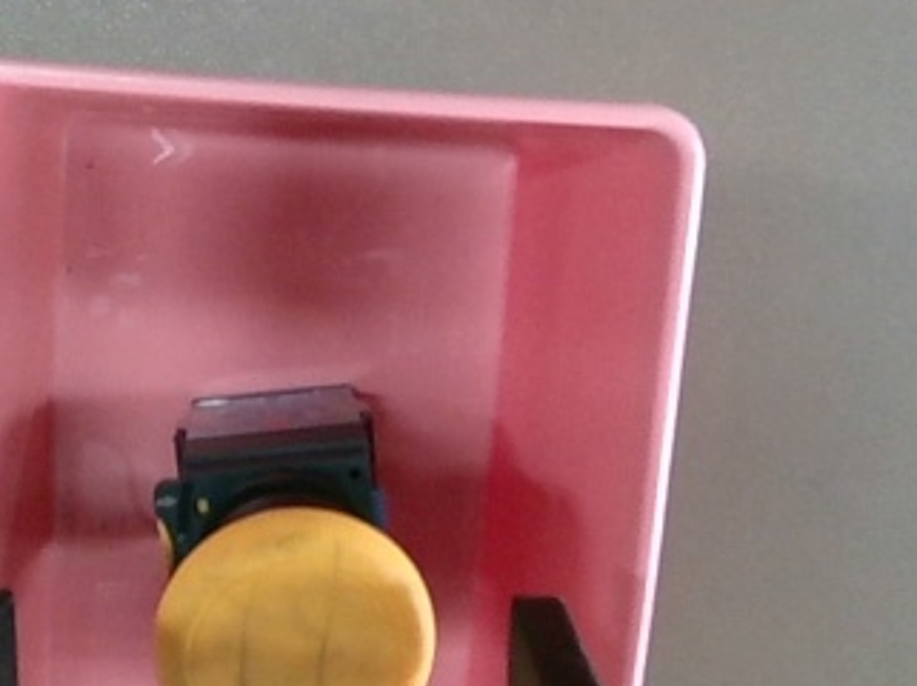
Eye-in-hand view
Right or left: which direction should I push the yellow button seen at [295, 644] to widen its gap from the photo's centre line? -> left
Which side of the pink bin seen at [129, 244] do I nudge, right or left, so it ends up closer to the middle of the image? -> left
